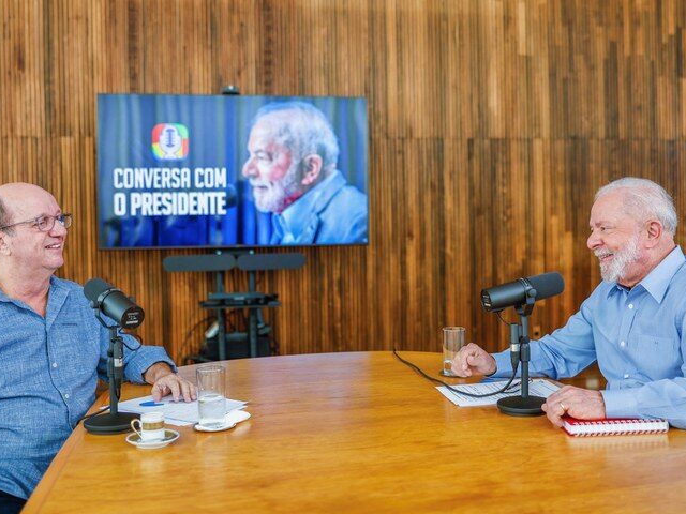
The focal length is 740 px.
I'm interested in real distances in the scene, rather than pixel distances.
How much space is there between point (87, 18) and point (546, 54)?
295 centimetres

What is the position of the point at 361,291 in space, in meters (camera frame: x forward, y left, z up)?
(4.80, -0.12, -0.23)

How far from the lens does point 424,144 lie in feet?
15.9

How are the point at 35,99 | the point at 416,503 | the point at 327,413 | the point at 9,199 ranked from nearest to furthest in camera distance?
the point at 416,503 < the point at 327,413 < the point at 9,199 < the point at 35,99

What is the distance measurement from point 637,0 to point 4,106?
13.8 ft

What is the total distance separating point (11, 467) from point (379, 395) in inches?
37.3

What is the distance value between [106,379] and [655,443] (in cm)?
156

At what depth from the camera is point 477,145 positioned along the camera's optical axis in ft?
16.1

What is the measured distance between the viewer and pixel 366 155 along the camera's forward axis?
455cm

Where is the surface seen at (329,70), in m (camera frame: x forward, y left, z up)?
(4.69, 0.08, 1.18)

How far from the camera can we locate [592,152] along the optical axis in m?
5.08

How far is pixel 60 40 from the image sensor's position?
4392mm

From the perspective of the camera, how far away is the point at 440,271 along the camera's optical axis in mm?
4895

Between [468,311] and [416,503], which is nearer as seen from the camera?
[416,503]

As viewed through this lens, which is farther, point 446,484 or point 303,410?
point 303,410

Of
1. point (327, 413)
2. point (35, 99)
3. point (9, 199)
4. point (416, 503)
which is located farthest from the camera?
point (35, 99)

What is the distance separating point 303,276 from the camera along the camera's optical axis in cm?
471

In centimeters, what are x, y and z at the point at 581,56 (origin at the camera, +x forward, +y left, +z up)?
(503, -161, 136)

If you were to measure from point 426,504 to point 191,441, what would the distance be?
588 mm

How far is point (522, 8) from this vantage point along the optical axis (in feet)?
16.2

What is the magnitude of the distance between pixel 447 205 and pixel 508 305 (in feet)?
10.2

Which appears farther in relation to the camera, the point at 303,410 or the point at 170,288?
the point at 170,288

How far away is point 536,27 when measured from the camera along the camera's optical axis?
4963 mm
